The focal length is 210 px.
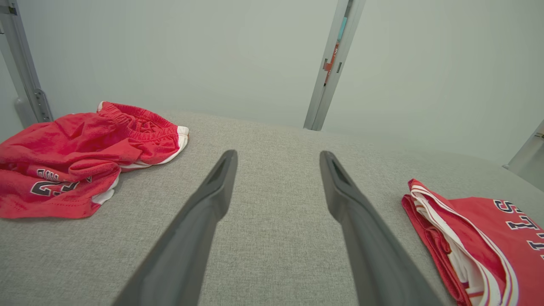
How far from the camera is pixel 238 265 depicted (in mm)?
192

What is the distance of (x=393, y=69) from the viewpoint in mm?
713

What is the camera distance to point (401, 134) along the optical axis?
843 mm

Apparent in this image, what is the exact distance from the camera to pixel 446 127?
83.3 centimetres

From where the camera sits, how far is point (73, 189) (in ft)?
0.681

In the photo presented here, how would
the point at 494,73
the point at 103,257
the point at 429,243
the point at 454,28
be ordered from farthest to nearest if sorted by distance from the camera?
the point at 494,73 → the point at 454,28 → the point at 429,243 → the point at 103,257

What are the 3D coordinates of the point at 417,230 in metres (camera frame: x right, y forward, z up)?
(0.186, 0.259, -0.107)

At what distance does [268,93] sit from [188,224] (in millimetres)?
710

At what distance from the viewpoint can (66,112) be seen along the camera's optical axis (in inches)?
29.78

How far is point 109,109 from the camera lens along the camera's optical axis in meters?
0.267

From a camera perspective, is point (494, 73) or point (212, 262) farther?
point (494, 73)

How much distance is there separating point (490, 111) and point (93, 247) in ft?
4.058

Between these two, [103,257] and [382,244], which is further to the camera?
[103,257]

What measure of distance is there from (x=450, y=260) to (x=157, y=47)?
84.0 cm

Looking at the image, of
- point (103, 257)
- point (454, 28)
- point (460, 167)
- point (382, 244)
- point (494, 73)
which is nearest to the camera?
point (382, 244)

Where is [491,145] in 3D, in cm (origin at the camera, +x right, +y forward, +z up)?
(98.0, 88.8, 0.3)

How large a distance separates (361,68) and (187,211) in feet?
2.555

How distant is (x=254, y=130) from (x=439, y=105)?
30.53 inches

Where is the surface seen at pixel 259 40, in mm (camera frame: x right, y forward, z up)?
(-38, 657, 336)

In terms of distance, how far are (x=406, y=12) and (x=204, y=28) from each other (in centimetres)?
62.7

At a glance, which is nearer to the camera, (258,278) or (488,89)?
(258,278)

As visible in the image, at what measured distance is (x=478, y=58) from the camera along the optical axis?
699 mm

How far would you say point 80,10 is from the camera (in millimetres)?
597
